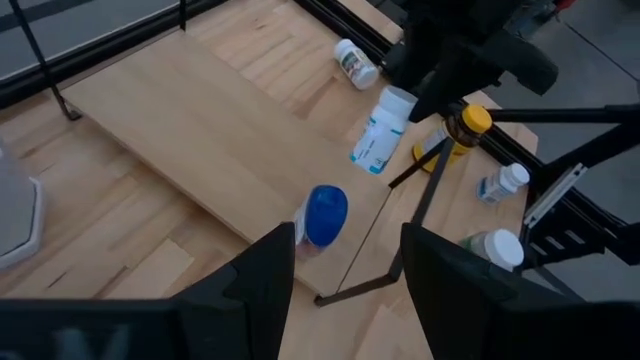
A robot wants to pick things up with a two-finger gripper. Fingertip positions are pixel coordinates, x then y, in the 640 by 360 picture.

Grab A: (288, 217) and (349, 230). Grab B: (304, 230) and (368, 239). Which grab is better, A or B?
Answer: A

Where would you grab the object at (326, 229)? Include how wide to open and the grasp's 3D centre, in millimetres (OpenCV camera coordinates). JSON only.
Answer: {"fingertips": [[292, 213], [345, 226]], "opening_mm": 62, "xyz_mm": [-3, 41, 353]}

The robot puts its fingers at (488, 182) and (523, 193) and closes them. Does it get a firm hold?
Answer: Yes

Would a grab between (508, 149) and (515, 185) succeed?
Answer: No

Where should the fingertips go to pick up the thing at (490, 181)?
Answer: [[493, 165], [516, 198]]

